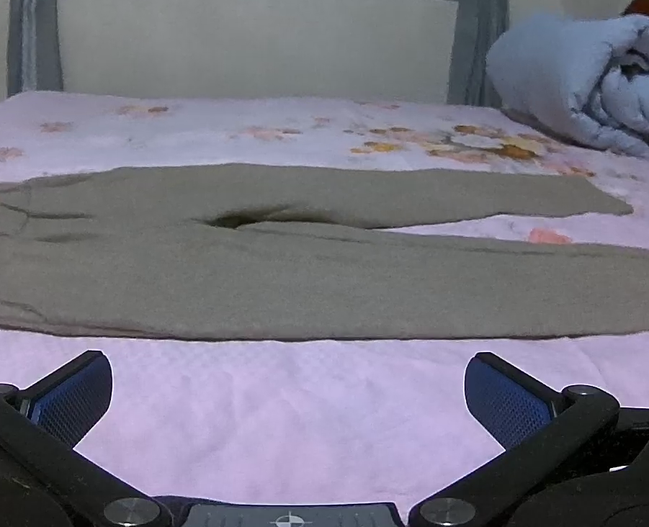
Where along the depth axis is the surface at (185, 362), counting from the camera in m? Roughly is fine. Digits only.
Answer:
0.32
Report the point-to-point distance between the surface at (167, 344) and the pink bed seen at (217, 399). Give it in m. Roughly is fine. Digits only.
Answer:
0.06
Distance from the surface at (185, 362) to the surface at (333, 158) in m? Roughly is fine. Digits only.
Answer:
0.57
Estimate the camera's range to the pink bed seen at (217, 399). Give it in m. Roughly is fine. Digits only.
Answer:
0.30
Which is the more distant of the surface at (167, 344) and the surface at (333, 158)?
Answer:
surface at (333, 158)
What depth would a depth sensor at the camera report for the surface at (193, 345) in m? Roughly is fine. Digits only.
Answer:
0.34
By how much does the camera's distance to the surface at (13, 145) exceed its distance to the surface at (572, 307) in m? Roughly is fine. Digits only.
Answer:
0.41
